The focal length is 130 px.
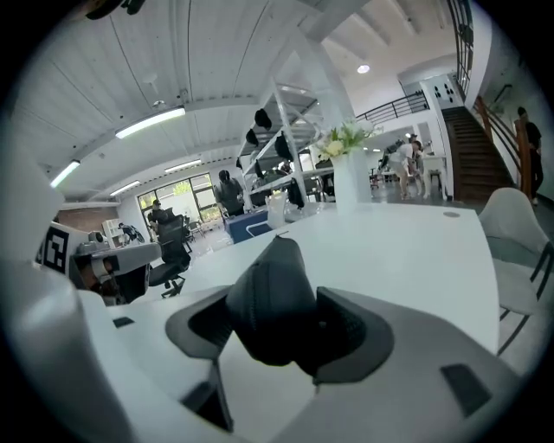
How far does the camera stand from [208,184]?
4.205 meters

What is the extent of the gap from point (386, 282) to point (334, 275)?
8.3cm

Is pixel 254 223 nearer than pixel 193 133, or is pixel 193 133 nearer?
pixel 254 223

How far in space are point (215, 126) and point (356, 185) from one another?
3280mm

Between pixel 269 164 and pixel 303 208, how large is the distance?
52.76 inches

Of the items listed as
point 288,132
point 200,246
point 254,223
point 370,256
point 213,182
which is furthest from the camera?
point 213,182

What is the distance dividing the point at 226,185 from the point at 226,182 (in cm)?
6.0

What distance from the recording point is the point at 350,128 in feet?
1.165

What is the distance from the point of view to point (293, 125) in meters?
0.992

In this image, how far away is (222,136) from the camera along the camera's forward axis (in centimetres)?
305.5

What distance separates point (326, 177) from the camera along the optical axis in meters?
2.395

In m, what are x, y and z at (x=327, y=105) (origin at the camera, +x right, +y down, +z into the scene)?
(0.448, -1.073, 0.929)

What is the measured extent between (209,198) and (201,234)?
4.461 ft

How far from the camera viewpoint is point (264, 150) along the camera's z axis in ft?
4.544

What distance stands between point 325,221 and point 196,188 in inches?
193.82

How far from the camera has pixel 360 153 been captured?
1005 mm

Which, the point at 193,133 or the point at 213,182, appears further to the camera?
the point at 213,182

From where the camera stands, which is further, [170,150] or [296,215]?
[170,150]

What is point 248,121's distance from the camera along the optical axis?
2.612 metres

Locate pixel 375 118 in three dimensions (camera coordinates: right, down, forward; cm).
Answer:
(414.9, -449.2, 396.7)

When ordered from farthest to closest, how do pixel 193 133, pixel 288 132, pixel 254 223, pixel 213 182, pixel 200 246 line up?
pixel 213 182 → pixel 200 246 → pixel 193 133 → pixel 254 223 → pixel 288 132

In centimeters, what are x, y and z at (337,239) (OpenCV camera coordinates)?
(15.1, 4.5, 32.2)

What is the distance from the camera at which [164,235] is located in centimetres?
131.1
